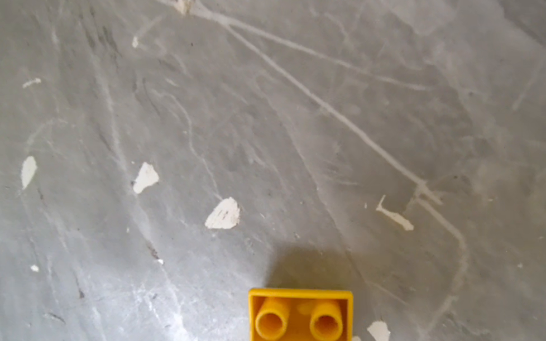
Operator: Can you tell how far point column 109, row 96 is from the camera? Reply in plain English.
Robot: Point column 109, row 96 appears at a camera distance of 13.1 cm.
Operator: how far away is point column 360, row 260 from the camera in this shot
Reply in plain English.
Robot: The z-distance from the camera to point column 360, row 260 is 12.3 cm.
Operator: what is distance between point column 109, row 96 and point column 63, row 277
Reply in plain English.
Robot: Point column 109, row 96 and point column 63, row 277 are 6.4 cm apart.
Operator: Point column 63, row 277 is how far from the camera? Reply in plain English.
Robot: The distance from the camera to point column 63, row 277 is 13.7 cm.
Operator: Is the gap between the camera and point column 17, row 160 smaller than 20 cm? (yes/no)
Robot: yes
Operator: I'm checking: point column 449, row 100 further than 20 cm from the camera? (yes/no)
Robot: no
